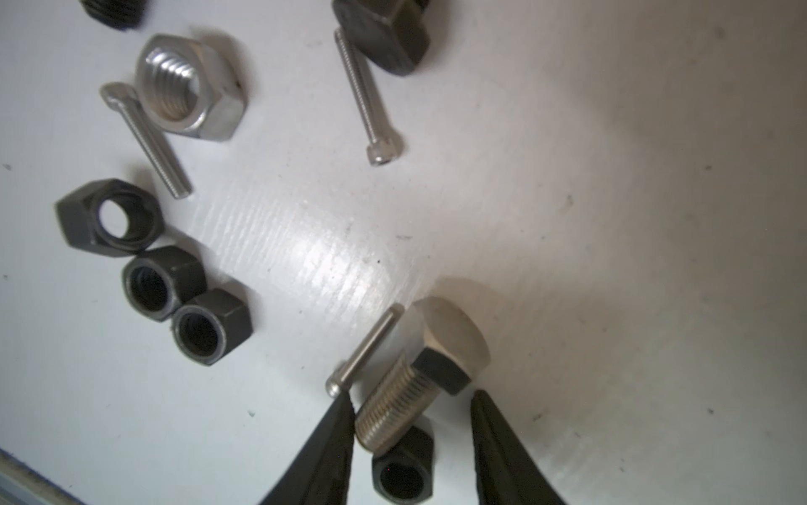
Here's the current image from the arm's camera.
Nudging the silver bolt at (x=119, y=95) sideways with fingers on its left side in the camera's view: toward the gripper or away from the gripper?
toward the gripper
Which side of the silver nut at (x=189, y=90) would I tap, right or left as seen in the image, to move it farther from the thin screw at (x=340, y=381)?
right
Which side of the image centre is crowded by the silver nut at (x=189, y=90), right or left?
left
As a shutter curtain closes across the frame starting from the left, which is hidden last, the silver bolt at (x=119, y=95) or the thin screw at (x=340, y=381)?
the thin screw
